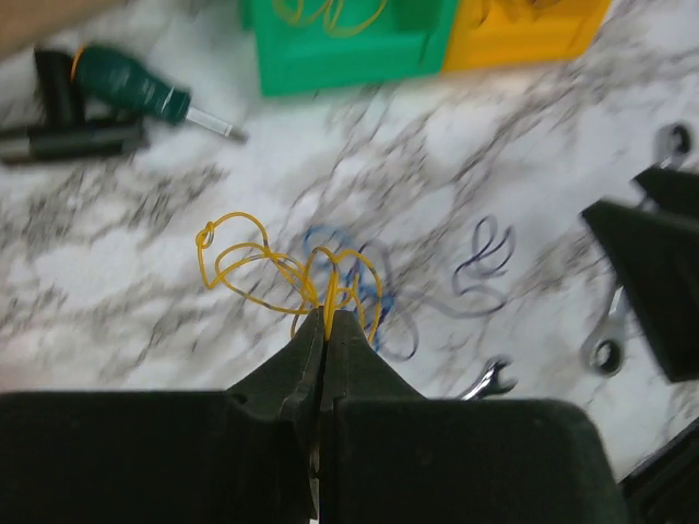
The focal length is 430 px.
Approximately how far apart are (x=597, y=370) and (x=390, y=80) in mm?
285

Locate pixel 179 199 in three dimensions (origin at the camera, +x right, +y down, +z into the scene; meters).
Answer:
(-0.109, -0.043, 0.269)

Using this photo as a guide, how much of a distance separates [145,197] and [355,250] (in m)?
0.139

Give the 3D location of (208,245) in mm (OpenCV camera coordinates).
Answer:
(-93, -14, 275)

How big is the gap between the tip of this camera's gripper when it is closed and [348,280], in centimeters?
15.2

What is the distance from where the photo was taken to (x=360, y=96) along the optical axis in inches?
11.78

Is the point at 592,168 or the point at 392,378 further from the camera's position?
the point at 592,168

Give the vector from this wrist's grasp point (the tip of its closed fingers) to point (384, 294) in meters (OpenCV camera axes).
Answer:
(0.030, 0.001, 0.159)

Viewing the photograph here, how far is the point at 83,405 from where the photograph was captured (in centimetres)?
3.2

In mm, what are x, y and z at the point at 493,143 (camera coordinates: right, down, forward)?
(109, -95, 329)

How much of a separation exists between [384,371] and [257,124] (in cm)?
23.5

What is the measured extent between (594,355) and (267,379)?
34.7cm

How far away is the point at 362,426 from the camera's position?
3.1cm

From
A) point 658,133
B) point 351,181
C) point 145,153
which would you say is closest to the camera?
point 145,153

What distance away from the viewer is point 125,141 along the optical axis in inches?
9.46

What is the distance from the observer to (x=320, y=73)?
0.256 meters

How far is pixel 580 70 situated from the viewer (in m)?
0.349

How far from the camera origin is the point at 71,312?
0.254 m

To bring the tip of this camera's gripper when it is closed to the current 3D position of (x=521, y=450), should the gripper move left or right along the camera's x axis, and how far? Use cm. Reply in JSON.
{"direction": "right", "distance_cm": 1.8}

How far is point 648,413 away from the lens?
37.8cm

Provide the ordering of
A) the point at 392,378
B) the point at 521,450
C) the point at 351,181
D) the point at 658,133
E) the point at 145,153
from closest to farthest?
the point at 521,450 < the point at 392,378 < the point at 145,153 < the point at 351,181 < the point at 658,133

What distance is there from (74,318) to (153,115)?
0.130 meters

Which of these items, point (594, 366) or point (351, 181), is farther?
point (594, 366)

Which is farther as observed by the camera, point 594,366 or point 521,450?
point 594,366

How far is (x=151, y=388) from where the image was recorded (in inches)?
10.53

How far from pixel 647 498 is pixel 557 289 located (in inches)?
8.22

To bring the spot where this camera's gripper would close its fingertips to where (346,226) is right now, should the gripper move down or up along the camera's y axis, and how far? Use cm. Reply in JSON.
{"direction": "up", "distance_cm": 4.7}
